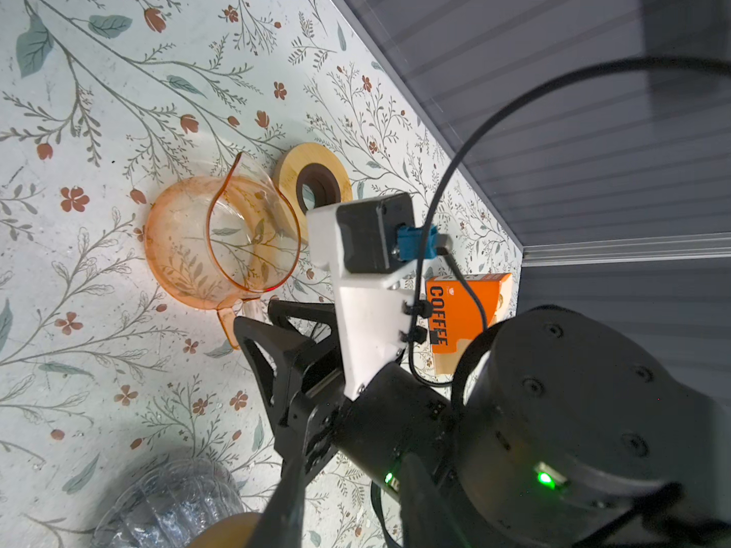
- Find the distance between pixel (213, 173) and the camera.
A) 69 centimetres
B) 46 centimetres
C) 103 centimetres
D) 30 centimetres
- D
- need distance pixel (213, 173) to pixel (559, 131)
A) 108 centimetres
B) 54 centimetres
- B
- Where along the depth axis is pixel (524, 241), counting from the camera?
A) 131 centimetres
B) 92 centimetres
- B
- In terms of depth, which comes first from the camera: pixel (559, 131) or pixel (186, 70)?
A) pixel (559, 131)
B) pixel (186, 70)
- B
